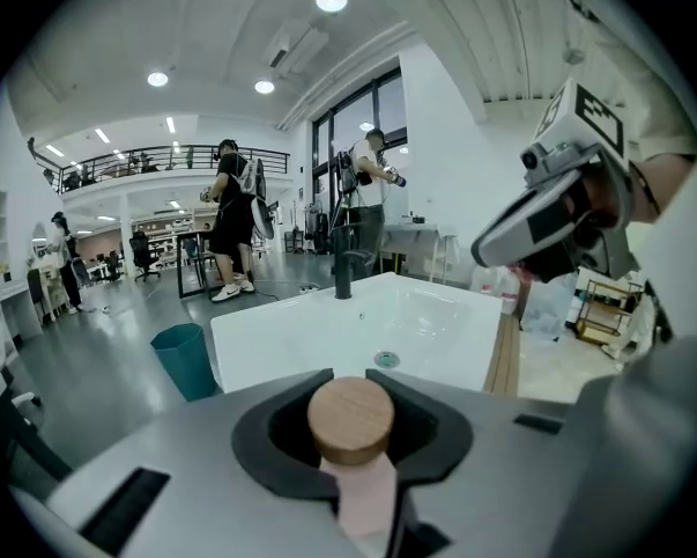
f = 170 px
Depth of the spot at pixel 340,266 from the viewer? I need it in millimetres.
429 millimetres
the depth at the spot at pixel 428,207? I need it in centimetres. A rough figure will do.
268 centimetres
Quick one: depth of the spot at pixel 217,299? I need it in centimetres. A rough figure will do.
161 centimetres
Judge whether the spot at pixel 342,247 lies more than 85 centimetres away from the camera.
nope
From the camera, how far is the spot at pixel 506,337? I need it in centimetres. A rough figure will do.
129 centimetres
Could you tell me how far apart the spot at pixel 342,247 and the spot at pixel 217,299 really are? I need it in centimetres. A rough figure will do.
185 centimetres
